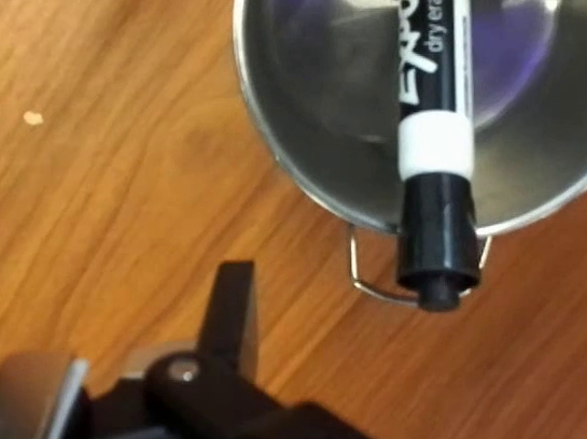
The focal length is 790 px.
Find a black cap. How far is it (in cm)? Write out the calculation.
Pixel: (438, 244)
Edge pixels: (438, 173), (438, 311)
Span in the image = 311 − 173 = 138 px
Actual span ≈ 3.5 cm
Depth = focal length × actual span ÷ span in the image = 790 × 3.5 ÷ 138 = 20.0 cm
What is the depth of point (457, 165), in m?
0.202
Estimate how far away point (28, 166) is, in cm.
24.5
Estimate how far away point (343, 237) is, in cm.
25.6
